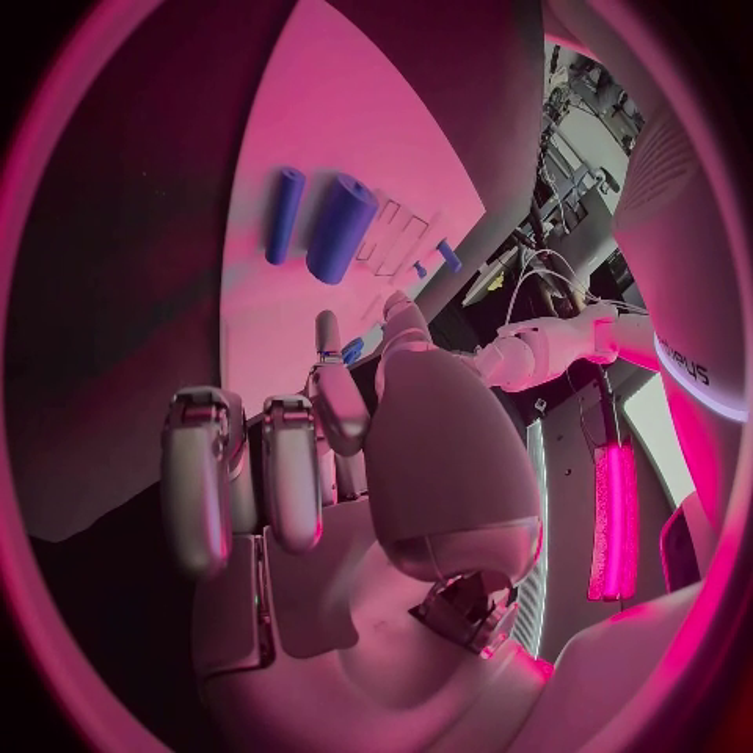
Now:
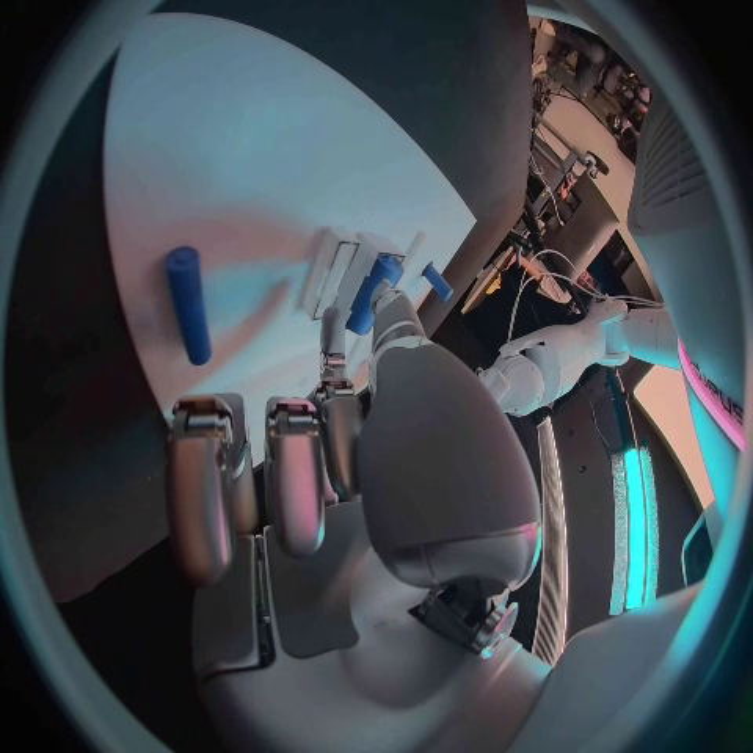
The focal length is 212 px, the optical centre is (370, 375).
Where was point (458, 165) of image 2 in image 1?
[475, 161]
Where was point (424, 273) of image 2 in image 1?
[439, 247]
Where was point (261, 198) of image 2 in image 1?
[346, 154]
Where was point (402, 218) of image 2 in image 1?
[429, 195]
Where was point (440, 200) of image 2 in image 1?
[458, 186]
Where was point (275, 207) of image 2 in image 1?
[353, 164]
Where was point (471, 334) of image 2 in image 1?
[471, 329]
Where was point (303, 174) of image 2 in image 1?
[374, 146]
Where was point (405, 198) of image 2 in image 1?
[433, 180]
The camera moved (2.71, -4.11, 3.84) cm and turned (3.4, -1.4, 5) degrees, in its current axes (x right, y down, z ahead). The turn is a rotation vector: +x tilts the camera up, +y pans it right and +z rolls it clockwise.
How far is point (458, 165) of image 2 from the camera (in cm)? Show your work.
In image 1: (475, 161)
Lens distortion: too large to triangulate
Estimated depth ≈ 15.2 cm
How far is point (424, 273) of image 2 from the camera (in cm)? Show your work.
In image 1: (439, 247)
Lens distortion: too large to triangulate
Estimated depth ≈ 24.9 cm
